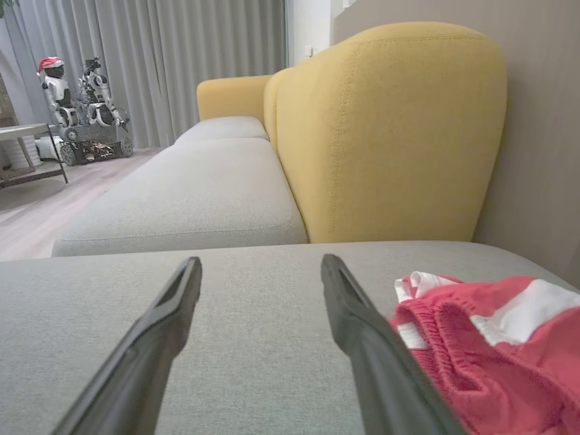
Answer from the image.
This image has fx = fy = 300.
Is the point at (74, 283) farther from the camera than the point at (246, 140), or is it the other way around?
The point at (246, 140)

Is the point at (553, 373) farther from the camera than the point at (1, 43), or is it the other way around?
The point at (1, 43)

Is the point at (324, 404) farther from the camera than the point at (45, 71), or is it the other way around?
The point at (45, 71)

What is the depth value of the point at (486, 43)?
Roughly 0.491 meters

